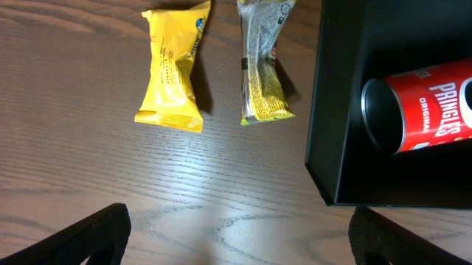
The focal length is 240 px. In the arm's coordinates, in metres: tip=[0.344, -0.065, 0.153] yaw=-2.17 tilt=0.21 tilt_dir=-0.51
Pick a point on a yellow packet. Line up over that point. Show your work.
Yellow packet: at (169, 110)
Going straight down, the gripper lands at: (240, 126)
Offset right in the picture ≈ -0.064 m
Offset up in the picture ≈ 0.021 m
Picture right, in the arm's axes = (cos(yaw), sin(yaw)) = (cos(-2.17), sin(-2.17)) = (-0.564, -0.826)
Picture up, in the arm's axes = (-sin(yaw), cos(yaw)) = (0.826, -0.564)
Move = offset right * picture right + offset up * picture up = -0.064 * (-0.564, -0.826) + 0.021 * (0.826, -0.564) = (0.053, 0.041) m
Goal = tip + move = (0.344, -0.065) + (0.053, 0.041) = (0.397, -0.024) m
Distance to move = sqrt(0.053^2 + 0.041^2) = 0.067 m
Lined up to begin with (within 0.02 m)? 0.067 >= 0.02, so no
